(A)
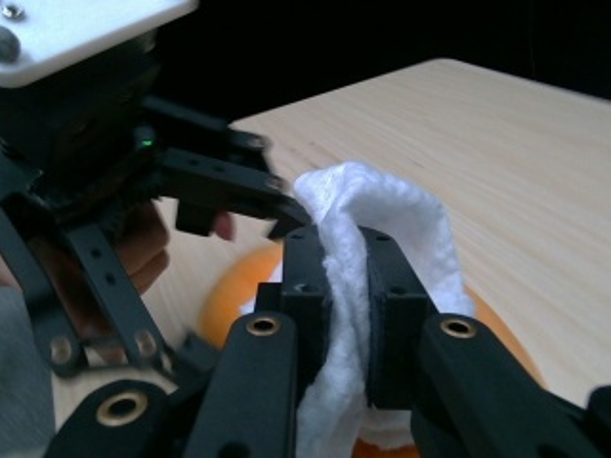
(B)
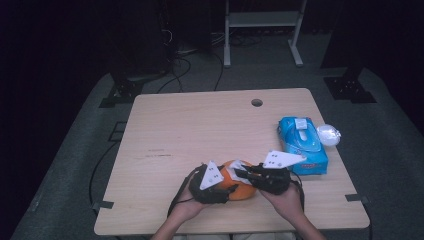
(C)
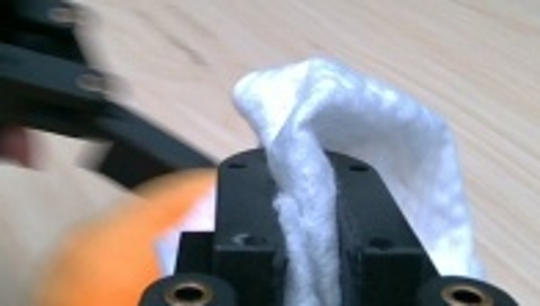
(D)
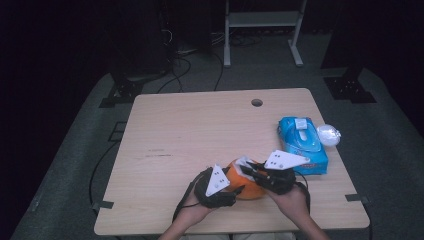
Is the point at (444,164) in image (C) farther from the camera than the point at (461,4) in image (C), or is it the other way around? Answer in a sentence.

The point at (461,4) in image (C), it's more distant.

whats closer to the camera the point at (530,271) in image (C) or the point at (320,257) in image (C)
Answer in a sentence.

I'd say the point at (320,257) in image (C).

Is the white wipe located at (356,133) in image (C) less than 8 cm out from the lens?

no

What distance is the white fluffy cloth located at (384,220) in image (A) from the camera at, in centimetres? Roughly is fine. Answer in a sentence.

It's about 12 cm away.

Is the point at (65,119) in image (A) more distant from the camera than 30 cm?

no

